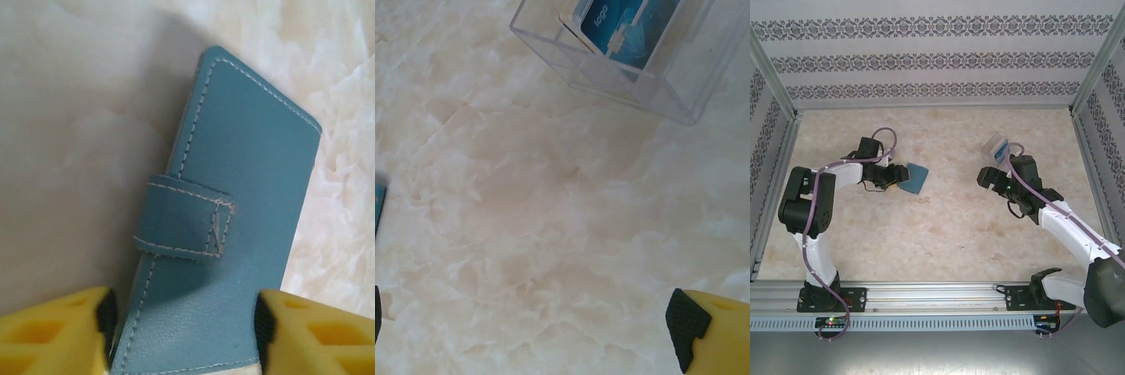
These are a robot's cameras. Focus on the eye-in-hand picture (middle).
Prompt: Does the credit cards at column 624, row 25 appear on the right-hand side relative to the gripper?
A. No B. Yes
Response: B.

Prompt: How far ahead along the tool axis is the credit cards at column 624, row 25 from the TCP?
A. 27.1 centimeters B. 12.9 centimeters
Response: B.

